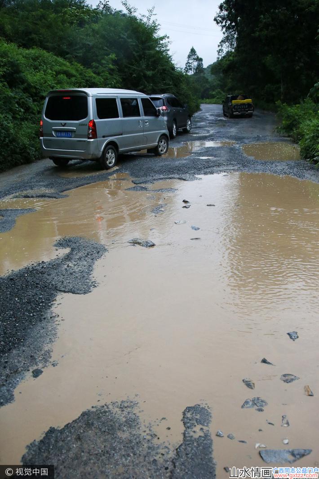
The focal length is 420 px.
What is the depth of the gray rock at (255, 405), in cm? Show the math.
Edge pixels: (244, 401), (266, 406)
Physical size ≈ 16.2 cm
Size in the image = sqrt((266 - 244)^2 + (406 - 401)^2) = 23 px
Distance from the camera = focal length * physical size / size in the image = 420 * 16.2 / 23 = 295.8 cm
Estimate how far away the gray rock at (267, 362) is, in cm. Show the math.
Edge pixels: (260, 362), (273, 365)
Physical size ≈ 11.1 cm
Size in the image = sqrt((273 - 260)^2 + (365 - 362)^2) = 13 px
Distance from the camera = focal length * physical size / size in the image = 420 * 11.1 / 13 = 358.6 cm
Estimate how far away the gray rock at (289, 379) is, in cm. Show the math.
Edge pixels: (280, 378), (299, 378)
Physical size ≈ 14.5 cm
Size in the image = 299 - 280 = 19 px
Distance from the camera = focal length * physical size / size in the image = 420 * 14.5 / 19 = 320.5 cm
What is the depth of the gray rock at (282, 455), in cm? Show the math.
Edge pixels: (258, 453), (310, 453)
Physical size ≈ 31.8 cm
Size in the image = 310 - 258 = 52 px
Distance from the camera = focal length * physical size / size in the image = 420 * 31.8 / 52 = 256.8 cm
